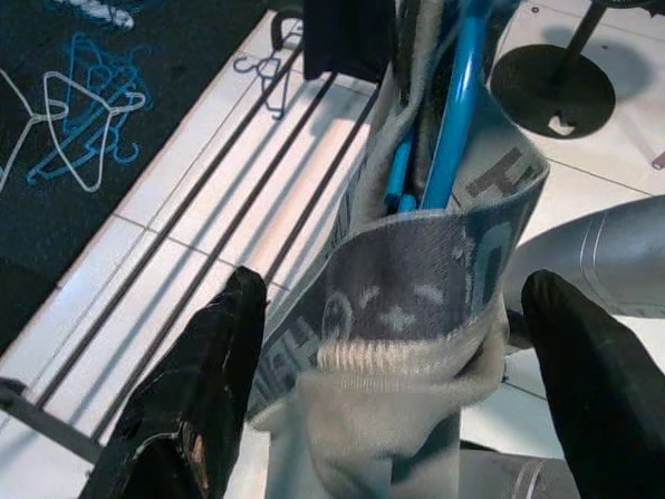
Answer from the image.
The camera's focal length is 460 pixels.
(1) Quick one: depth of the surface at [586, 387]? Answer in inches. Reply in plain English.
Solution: Estimated at 3.0 inches.
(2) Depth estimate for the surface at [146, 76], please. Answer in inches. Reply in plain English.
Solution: That's 44.4 inches.
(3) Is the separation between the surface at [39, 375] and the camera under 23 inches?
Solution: no
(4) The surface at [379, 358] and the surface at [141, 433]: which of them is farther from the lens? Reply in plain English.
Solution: The surface at [379, 358] is the farther one.
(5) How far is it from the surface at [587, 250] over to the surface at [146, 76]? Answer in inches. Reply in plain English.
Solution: Roughly 43.2 inches.
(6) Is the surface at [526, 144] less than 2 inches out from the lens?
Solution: no
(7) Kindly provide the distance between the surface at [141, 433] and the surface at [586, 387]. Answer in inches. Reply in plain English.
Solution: Just about 2.8 inches.
